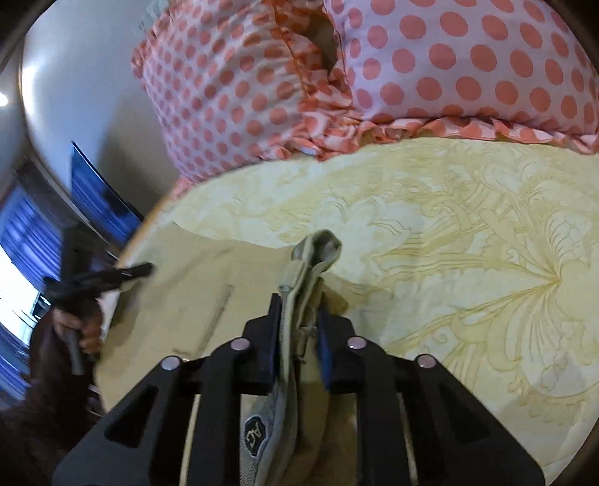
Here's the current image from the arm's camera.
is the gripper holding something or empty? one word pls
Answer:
Holding
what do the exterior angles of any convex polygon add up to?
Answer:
They add up to 360 degrees, taking one at each vertex.
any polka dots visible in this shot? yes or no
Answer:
Yes, there are
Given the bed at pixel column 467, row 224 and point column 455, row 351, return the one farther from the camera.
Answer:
That would be the bed at pixel column 467, row 224.
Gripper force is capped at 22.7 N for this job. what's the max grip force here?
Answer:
22.7 N
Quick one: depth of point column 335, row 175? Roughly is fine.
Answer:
Around 224 mm.
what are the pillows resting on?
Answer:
The pillows are on the bed with the pale yellow cover.
